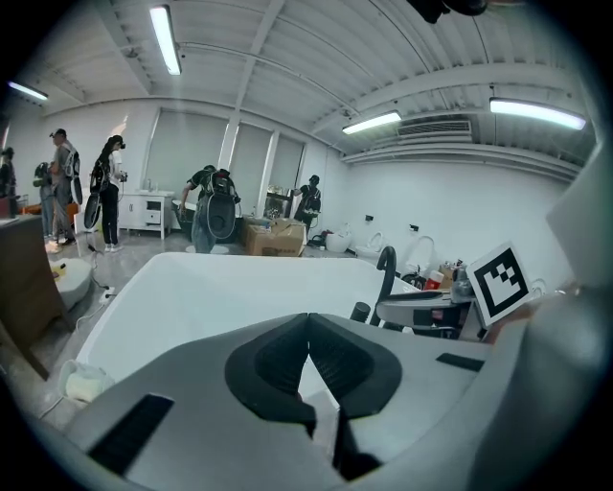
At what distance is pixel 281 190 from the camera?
15.136 feet

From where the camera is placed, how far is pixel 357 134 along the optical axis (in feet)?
12.27

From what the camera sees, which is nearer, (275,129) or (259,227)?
(259,227)

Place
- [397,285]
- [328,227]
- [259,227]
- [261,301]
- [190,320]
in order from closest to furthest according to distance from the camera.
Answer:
[190,320] < [261,301] < [397,285] < [259,227] < [328,227]

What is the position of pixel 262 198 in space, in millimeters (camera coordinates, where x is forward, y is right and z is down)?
(4169, -1416, -1394)

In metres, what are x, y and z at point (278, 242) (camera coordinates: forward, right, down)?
(2.448, -0.538, -0.030)

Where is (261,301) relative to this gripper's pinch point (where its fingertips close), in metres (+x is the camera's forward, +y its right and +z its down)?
(0.618, -0.270, 0.258)

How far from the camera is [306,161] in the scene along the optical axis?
4.52m

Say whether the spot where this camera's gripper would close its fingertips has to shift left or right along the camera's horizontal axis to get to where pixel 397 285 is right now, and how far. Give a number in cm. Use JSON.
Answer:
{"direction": "right", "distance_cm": 77.1}

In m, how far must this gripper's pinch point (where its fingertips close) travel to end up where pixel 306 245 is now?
4.75

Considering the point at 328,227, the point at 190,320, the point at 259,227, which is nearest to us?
the point at 190,320

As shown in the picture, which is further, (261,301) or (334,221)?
(334,221)

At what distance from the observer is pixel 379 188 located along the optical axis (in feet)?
14.13

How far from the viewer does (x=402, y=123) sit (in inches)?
100.91

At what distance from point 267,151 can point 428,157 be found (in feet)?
15.28

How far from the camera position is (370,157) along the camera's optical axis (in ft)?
13.66

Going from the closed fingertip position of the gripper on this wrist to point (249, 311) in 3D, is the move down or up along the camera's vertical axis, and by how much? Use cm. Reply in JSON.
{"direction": "down", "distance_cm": 28.5}

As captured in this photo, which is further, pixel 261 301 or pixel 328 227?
pixel 328 227

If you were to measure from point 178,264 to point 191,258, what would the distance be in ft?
0.33

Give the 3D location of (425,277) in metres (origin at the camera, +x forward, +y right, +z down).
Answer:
(3.030, 2.922, 0.850)

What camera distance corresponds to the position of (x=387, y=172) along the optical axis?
4.09m

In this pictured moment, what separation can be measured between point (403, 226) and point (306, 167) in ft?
11.85

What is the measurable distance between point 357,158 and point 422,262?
3946 mm

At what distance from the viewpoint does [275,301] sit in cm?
75.5

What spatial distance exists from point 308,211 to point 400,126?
10.718ft

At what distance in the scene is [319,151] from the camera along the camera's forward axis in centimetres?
464.2

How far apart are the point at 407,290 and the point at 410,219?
3291 mm
